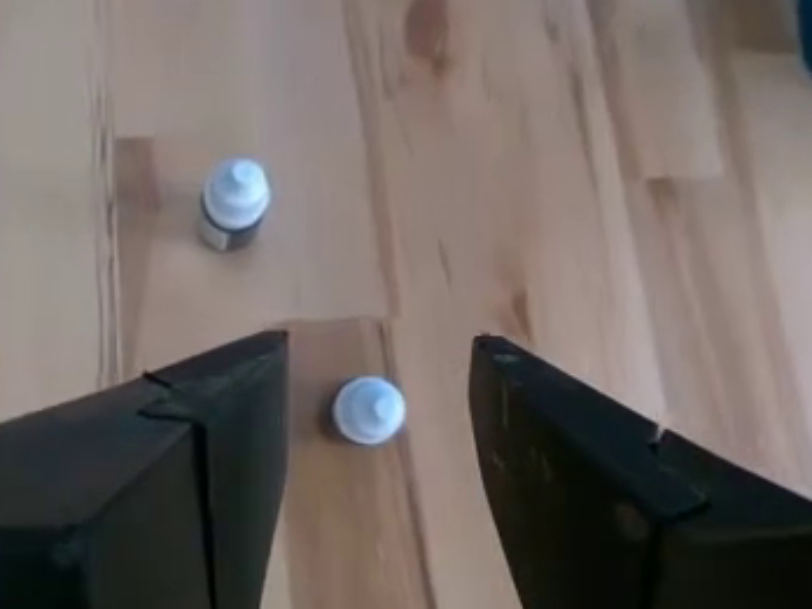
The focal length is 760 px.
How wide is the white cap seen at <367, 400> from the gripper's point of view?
1.9 centimeters.

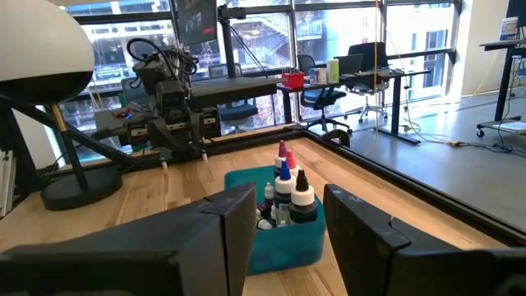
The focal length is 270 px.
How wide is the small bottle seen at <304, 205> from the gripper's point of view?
2.7 centimeters.

